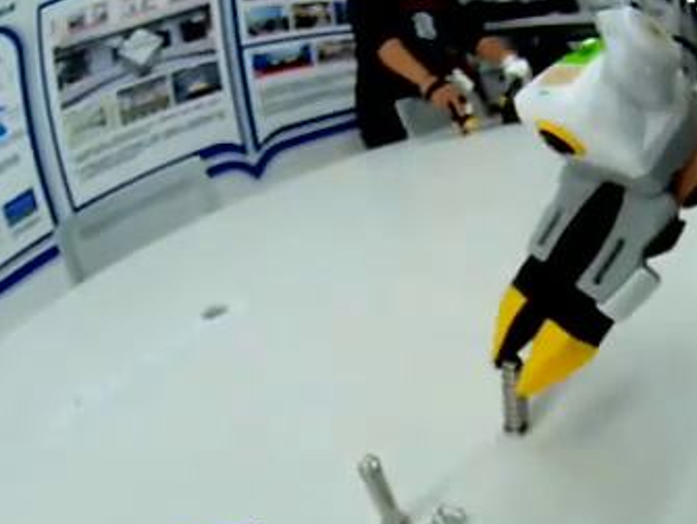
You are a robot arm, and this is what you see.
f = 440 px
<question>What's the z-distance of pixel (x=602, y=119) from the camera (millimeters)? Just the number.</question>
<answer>156</answer>
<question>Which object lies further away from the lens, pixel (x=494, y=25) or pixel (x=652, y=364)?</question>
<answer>pixel (x=494, y=25)</answer>
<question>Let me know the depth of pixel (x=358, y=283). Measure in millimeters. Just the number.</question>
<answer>512</answer>
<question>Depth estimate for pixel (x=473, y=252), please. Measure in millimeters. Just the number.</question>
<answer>516</answer>
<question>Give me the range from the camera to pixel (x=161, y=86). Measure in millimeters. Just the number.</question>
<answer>1970</answer>
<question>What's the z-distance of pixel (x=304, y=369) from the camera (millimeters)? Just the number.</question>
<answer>385</answer>
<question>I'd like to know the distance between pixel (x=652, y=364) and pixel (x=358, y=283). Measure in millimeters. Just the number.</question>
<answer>328</answer>
